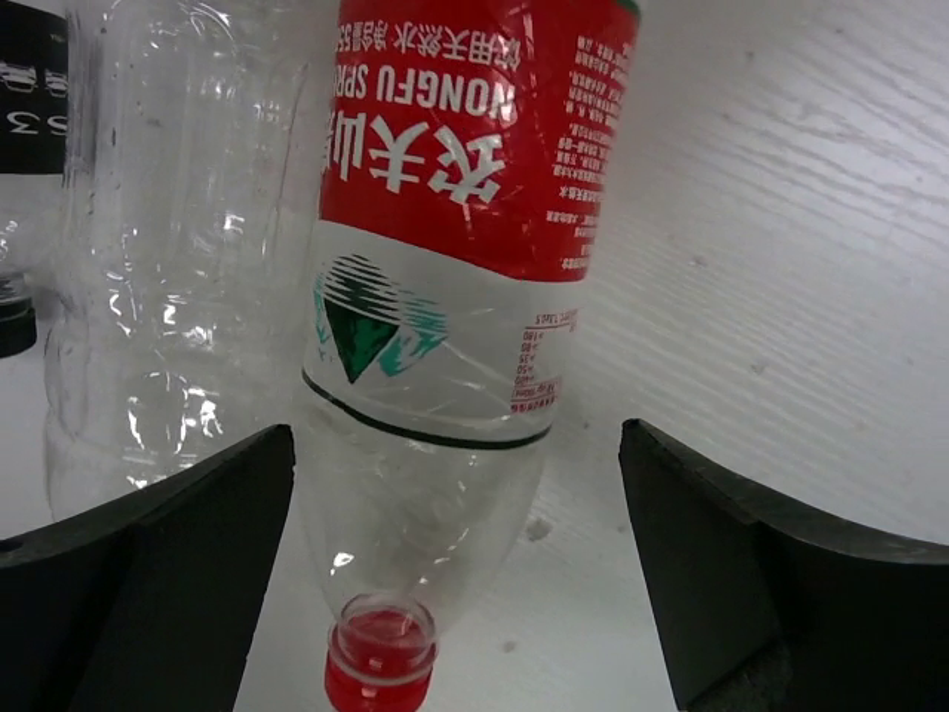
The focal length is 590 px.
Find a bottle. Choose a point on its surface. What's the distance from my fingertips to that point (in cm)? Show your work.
Where the fingertips would meet: at (456, 436), depth ≈ 14.9 cm
Bottle: at (476, 110), depth ≈ 10.2 cm
Ahead = object depth - fingertip depth = 10.2 - 14.9 = -4.7 cm
Right of the fingertips ≈ 0.5 cm
Down from the fingertips ≈ -6.3 cm
Total distance = sqrt(ahead^2 + right^2 + down^2) = sqrt((-4.7)^2 + 0.5^2 + (-6.3)^2) = 7.9 cm
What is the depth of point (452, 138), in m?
0.104
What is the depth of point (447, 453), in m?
0.128
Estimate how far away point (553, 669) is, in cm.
19.3
